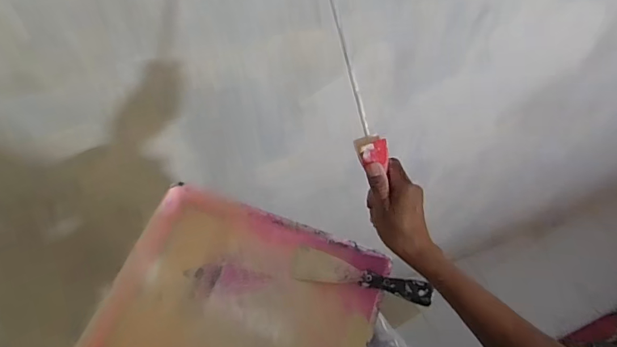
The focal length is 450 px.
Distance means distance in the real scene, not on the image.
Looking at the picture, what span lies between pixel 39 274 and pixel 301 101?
624 mm

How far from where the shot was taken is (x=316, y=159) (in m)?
1.145

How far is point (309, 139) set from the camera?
1.049 meters

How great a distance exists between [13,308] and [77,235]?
194 mm

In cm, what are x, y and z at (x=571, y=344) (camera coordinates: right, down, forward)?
(131.2, 85.4, 224.2)

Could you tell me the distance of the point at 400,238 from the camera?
503 millimetres

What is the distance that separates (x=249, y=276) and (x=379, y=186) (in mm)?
263

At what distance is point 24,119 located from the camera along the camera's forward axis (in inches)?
27.24

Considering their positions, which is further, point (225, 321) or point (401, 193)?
point (225, 321)

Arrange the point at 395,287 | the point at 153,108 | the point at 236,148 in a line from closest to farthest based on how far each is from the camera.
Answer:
the point at 395,287
the point at 153,108
the point at 236,148

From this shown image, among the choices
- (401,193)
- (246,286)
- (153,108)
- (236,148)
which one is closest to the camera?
(401,193)

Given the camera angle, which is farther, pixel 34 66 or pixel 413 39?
pixel 413 39

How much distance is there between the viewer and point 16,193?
0.857 metres

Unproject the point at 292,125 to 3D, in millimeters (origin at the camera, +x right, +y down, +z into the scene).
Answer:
(-35, -105, 970)

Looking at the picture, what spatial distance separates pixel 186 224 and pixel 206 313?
5.75 inches

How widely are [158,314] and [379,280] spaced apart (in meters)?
0.337

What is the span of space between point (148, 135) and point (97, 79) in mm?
159

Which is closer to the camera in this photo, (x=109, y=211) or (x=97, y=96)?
(x=97, y=96)

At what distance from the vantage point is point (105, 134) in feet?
2.581

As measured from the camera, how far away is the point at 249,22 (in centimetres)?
69.5

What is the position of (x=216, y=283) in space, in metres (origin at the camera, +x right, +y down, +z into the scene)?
(-0.136, 0.163, 0.662)

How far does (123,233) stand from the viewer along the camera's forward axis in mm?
1007

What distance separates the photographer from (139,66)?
70.0 cm
